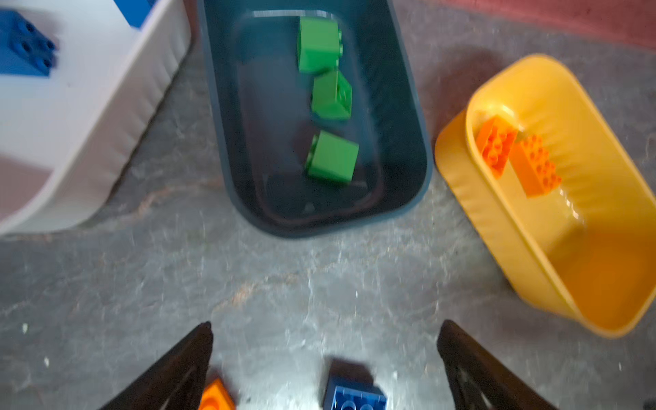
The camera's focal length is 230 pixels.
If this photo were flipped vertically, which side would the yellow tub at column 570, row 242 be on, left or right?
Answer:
Right
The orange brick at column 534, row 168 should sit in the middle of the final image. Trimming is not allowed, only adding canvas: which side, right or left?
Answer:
Right
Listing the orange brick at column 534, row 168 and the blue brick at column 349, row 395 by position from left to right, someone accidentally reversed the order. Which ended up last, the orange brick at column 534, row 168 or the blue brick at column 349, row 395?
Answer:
The blue brick
